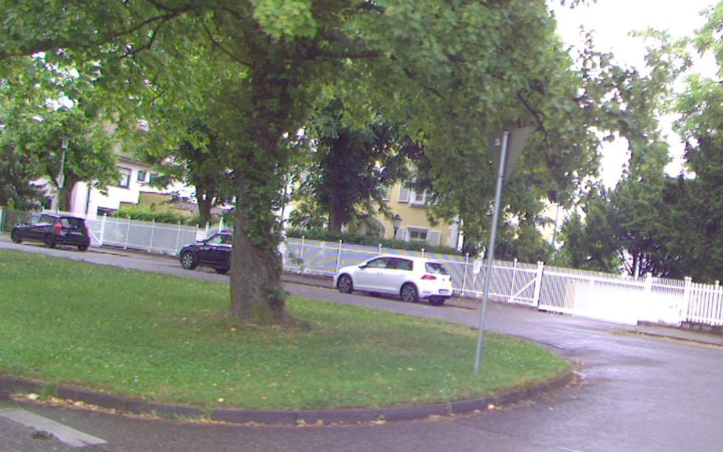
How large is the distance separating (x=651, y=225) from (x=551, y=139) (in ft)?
69.9

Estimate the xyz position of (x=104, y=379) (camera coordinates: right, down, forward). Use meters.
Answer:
(-2.48, 1.47, 7.72)

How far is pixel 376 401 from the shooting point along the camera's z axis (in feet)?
24.7

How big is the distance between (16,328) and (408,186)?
80.3 ft

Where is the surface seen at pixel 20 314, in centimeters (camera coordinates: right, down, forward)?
(-480, 127, 1154)

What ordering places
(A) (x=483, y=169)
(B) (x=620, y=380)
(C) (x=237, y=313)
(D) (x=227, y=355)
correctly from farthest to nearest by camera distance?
1. (A) (x=483, y=169)
2. (C) (x=237, y=313)
3. (B) (x=620, y=380)
4. (D) (x=227, y=355)

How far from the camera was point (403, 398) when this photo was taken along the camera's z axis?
765 centimetres

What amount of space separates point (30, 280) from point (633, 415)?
13.0 meters

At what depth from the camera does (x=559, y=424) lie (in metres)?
7.25

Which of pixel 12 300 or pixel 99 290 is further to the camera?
pixel 99 290

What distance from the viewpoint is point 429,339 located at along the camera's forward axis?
11.9 m

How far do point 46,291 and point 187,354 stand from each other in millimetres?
6407

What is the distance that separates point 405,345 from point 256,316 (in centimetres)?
223

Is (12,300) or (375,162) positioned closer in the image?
(12,300)

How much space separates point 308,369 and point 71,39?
424 cm

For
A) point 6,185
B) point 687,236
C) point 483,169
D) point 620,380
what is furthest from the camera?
point 6,185

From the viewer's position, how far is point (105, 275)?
62.8ft

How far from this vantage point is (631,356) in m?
12.9

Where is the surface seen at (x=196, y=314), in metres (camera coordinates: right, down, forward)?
(-2.41, 1.30, 11.58)

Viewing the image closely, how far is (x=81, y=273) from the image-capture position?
18822 millimetres

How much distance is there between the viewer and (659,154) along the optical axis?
29.4ft

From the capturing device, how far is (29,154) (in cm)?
4631

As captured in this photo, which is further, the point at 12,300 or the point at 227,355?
the point at 12,300
